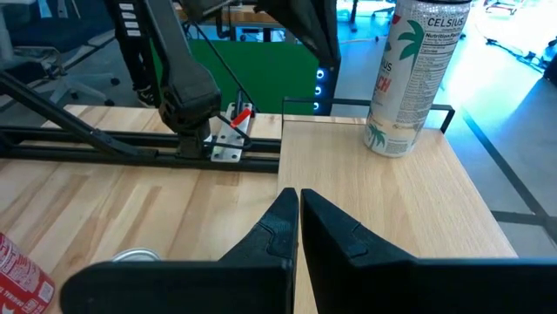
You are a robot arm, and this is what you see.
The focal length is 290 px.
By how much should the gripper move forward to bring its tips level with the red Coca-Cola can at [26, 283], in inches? roughly 5.2 in
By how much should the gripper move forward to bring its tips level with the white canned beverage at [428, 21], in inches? roughly 5.7 in
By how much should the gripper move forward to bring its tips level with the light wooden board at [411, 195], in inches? roughly 5.6 in
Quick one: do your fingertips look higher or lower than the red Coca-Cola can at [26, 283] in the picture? higher
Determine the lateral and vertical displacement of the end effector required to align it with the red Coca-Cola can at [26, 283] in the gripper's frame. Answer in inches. 10.7 in left, 6.8 in down
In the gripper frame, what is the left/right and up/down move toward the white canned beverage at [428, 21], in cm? 10.6 cm right, 7.6 cm up
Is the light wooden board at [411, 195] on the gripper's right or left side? right
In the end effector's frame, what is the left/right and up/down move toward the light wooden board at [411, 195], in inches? 4.6 in right, 3.0 in down
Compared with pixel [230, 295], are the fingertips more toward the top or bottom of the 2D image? top
